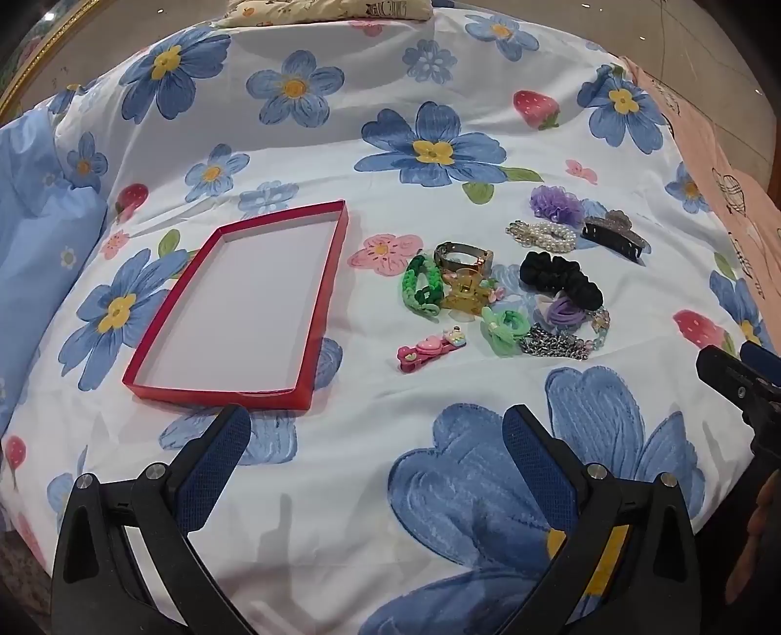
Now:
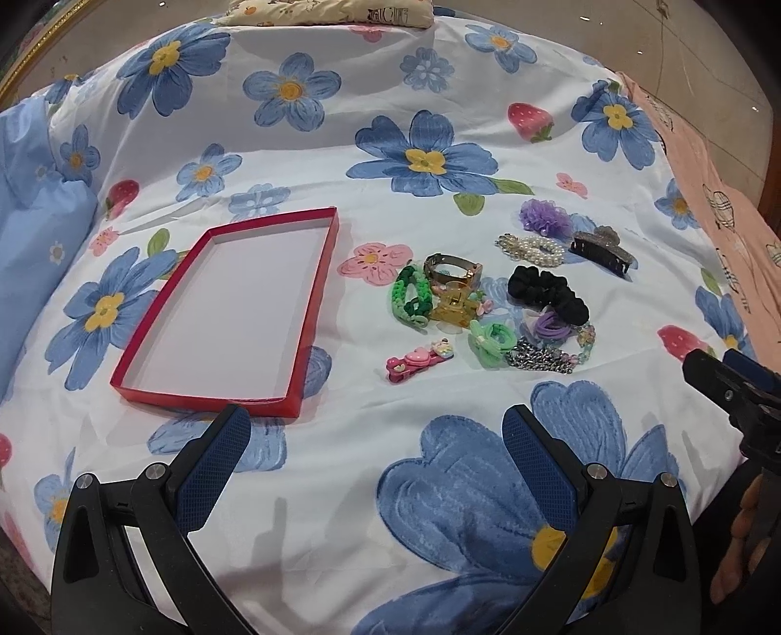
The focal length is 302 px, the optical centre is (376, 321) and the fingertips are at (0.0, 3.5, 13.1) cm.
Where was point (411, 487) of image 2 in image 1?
[423, 479]
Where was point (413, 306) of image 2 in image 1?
[424, 295]
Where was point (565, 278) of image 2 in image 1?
[578, 263]
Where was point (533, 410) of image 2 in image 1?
[547, 399]
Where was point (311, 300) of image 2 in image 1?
[321, 293]
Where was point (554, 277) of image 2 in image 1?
[566, 262]
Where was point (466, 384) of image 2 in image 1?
[479, 372]
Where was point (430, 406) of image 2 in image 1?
[442, 395]
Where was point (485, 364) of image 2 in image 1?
[498, 351]
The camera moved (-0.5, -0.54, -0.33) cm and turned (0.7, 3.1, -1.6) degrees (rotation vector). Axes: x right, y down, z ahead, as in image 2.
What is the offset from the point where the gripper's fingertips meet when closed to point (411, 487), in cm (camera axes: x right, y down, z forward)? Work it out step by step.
Same point in image 1: (423, 479)
Lens distortion: too large to triangulate
Depth by eye ≈ 16.2 cm
Right of the camera ≈ 2.1 cm
Down from the camera ≈ 10.0 cm
From the fingertips = (right, down, depth) - fingertips = (2.1, 10.0, 16.2) - (0.0, 3.5, 13.1) = (2.1, 6.5, 3.1) cm
Between the fingers? no
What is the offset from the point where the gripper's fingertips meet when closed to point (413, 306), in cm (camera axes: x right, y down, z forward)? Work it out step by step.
Same point in image 1: (424, 295)
Lens distortion: small
Corrected for the turn = (424, 295) rotated by (-0.7, -3.1, 1.6) degrees = (408, 300)
Parallax in y = 300 - 306 = -6 px, too small to triangulate
Depth by eye ≈ 27.3 cm
Right of the camera = (x - centre x) · depth / focal length = (413 - 376) · 27.3 / 302 = 3.3 cm
Down from the camera = (y - centre y) · depth / focal length = (306 - 321) · 27.3 / 302 = -1.4 cm
From the fingertips = (right, down, depth) - fingertips = (3.3, -1.4, 27.3) - (0.0, 3.5, 13.1) = (3.3, -4.9, 14.2) cm
Between the fingers? no
